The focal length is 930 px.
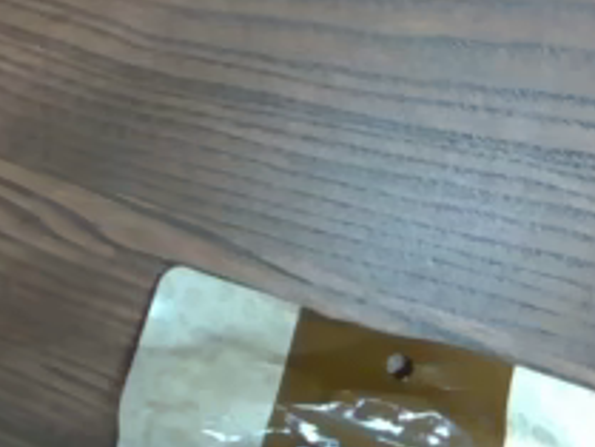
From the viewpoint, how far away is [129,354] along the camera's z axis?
0.928ft

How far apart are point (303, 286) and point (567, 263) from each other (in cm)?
8.3

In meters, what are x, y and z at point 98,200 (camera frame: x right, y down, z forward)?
(-0.062, -0.007, 0.284)

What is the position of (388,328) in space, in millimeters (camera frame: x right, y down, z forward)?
(28, 33, 290)

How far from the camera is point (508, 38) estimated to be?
0.973ft

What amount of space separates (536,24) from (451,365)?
4.29 inches

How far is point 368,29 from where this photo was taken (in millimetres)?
293

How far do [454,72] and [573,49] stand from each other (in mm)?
38

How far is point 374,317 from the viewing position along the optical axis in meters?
0.289

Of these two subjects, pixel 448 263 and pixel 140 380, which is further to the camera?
pixel 448 263

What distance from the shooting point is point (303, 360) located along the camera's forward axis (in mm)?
276

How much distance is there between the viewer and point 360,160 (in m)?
0.291

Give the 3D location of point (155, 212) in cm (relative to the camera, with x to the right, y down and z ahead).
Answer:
(-4.5, -0.3, 28.6)

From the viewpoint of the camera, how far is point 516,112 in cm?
29.6

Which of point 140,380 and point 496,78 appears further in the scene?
point 496,78

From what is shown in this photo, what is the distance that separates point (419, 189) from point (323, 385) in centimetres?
6.9

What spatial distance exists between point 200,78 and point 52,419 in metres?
0.116

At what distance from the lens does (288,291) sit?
28.8 centimetres

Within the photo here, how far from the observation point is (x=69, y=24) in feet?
0.938

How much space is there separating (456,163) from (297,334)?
0.239ft
